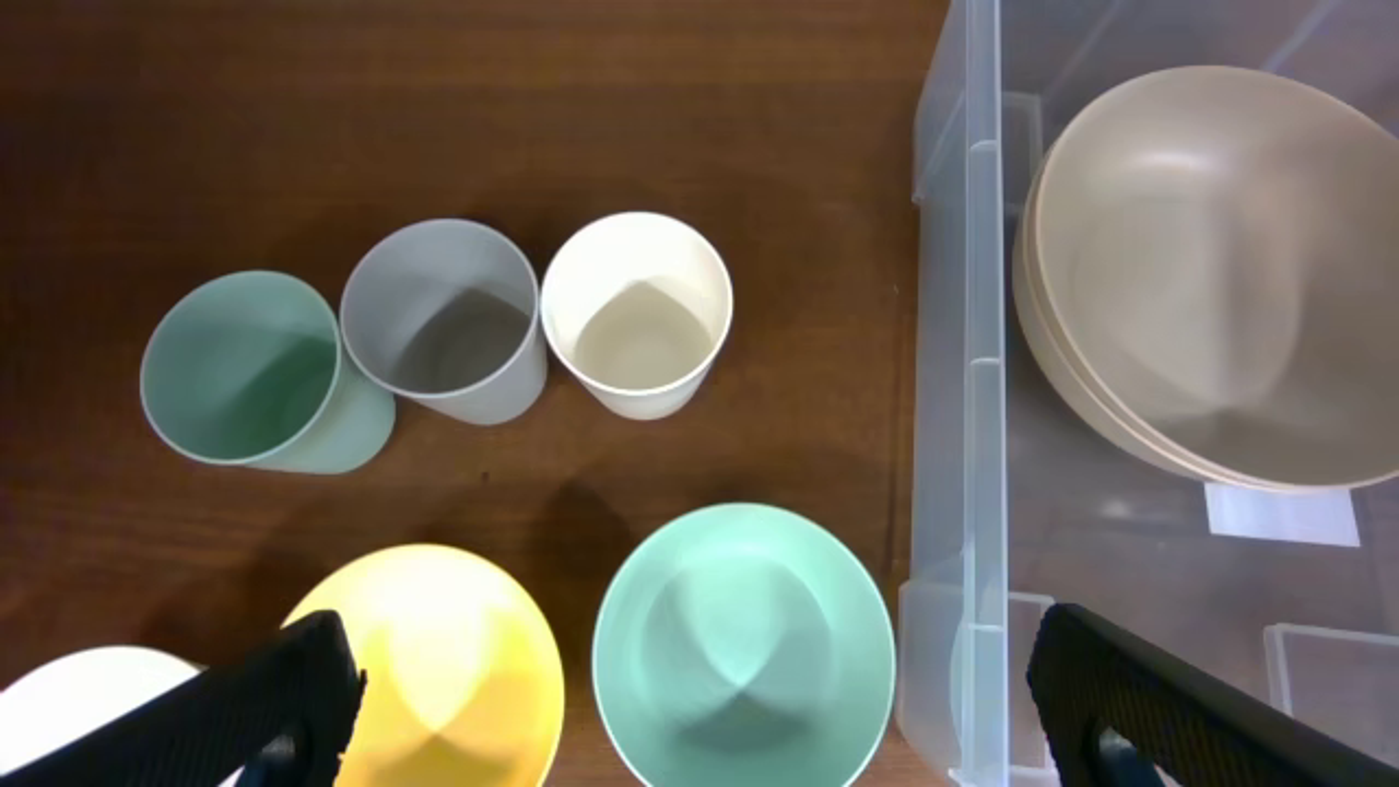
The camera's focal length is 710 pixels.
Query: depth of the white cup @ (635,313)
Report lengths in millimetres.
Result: It's about 358 millimetres away.
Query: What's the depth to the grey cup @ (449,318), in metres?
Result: I'd say 0.345 metres.
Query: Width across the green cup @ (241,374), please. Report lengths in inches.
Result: 3.1 inches wide.
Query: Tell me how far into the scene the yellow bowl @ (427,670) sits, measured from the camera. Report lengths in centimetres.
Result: About 31.7 centimetres from the camera.
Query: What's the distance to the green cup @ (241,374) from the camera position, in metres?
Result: Around 0.314 metres.
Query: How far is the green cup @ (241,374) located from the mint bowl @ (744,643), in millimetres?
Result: Somewhere around 256 millimetres.
